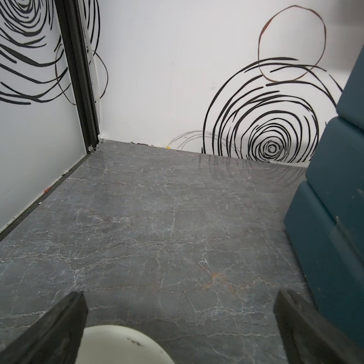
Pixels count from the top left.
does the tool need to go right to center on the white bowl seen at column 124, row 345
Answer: no
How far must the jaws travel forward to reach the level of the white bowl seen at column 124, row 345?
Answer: Roughly 0.5in ahead of the tips.
